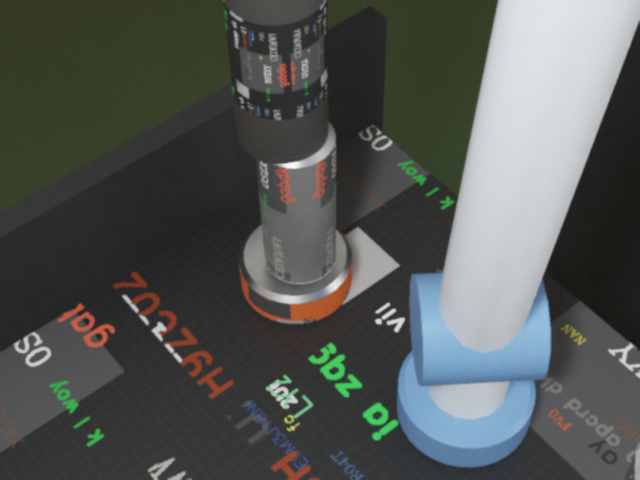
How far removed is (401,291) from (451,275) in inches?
9.12

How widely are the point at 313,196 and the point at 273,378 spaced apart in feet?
0.490

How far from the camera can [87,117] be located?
79.14 inches

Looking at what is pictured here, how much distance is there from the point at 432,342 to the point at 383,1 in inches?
62.93

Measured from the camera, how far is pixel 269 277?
2.735 ft

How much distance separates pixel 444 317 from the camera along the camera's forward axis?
68.2 cm

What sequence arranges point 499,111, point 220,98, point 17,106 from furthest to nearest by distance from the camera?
point 17,106 > point 220,98 > point 499,111

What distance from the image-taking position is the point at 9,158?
1.952 metres

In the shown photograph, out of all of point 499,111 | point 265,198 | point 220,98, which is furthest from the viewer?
point 220,98

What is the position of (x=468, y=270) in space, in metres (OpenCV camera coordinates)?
(0.080, 0.016, 0.609)

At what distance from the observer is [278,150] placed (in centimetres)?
71.2

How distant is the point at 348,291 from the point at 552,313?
0.506ft

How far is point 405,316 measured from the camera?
0.853 meters

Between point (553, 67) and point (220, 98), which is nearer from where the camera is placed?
point (553, 67)

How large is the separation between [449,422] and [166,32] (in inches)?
60.22

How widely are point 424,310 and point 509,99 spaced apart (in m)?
0.238

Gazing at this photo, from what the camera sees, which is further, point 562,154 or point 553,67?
point 562,154

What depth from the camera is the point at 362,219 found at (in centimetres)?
91.2

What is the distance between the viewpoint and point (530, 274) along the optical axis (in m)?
0.602

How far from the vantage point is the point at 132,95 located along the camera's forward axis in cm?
204.3

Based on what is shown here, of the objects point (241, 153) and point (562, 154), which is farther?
point (241, 153)

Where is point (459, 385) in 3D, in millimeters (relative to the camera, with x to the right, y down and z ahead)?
(90, 93, 728)

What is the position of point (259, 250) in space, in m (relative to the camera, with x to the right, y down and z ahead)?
(-0.045, 0.008, 0.849)
